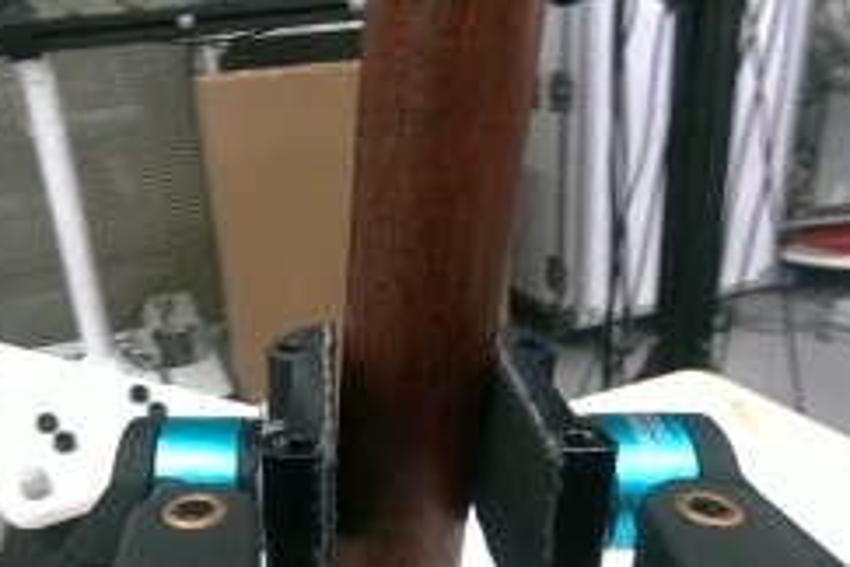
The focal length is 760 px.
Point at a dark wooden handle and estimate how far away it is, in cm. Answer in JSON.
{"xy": [456, 1], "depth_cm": 7.8}
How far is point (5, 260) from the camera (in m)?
2.507
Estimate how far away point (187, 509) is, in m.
0.071
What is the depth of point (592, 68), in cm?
201.6
